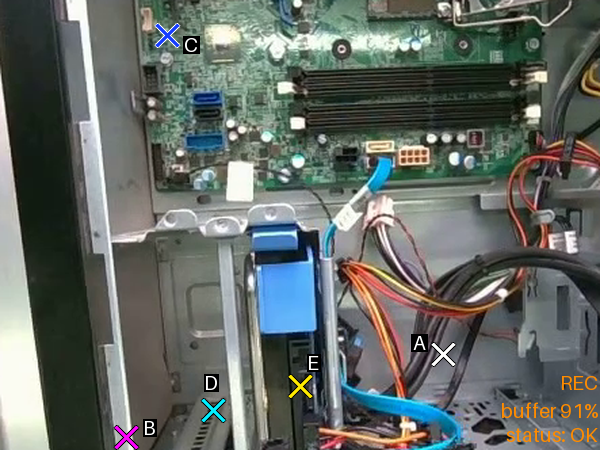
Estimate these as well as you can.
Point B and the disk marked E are 6.6 centimetres apart.
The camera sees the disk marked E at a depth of 20.5 centimetres.
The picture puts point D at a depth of 32.5 centimetres.
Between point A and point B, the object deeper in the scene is point A.
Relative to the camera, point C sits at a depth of 33.5 centimetres.
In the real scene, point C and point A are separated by 27.0 centimetres, point to point.
